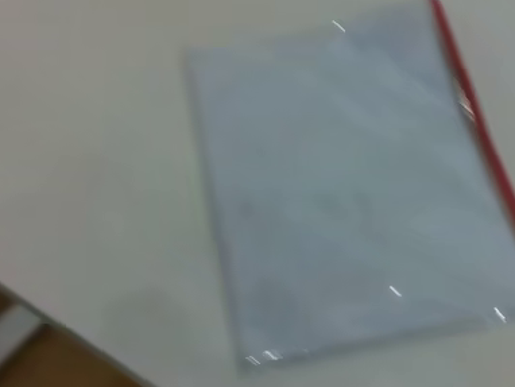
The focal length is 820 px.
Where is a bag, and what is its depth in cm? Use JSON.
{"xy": [345, 180], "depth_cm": 64.1}
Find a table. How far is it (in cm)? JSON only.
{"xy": [50, 58], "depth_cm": 70.4}
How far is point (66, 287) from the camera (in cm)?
58.3
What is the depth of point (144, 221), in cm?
61.6
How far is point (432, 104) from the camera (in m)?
0.69
